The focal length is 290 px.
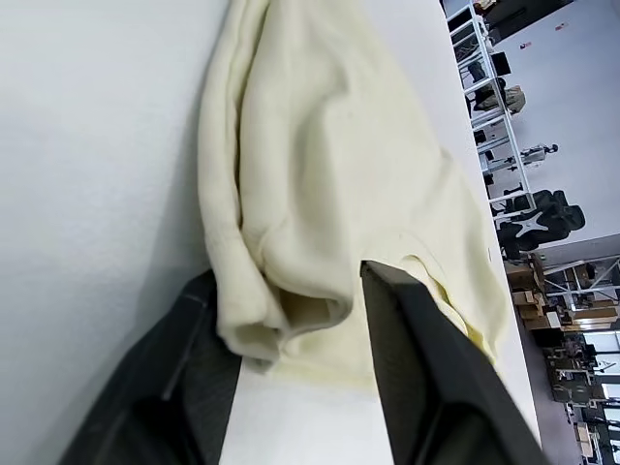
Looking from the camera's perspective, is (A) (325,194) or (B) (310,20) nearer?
(A) (325,194)

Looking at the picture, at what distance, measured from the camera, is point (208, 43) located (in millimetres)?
107

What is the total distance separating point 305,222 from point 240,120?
0.135 ft

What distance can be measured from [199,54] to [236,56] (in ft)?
0.043

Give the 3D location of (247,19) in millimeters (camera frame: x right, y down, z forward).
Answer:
(-25, -91, 117)

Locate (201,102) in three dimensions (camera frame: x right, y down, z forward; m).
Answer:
(-0.035, -0.047, 0.095)

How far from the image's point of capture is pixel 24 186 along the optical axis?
6.3 centimetres

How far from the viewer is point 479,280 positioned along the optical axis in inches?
10.16

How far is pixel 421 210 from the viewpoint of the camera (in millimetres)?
213

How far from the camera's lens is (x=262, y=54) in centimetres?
11.1

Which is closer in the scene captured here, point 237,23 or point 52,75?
point 52,75

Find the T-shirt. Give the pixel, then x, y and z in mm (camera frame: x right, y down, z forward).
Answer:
(329, 165), at (7, -30, 107)

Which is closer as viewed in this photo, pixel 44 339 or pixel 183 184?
pixel 44 339

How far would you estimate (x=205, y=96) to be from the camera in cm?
9.4

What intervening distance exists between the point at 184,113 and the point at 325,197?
5.1cm

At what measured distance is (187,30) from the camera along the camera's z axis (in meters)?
0.101

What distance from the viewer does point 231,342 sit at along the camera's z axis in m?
0.068

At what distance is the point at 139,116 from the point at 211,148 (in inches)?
0.82
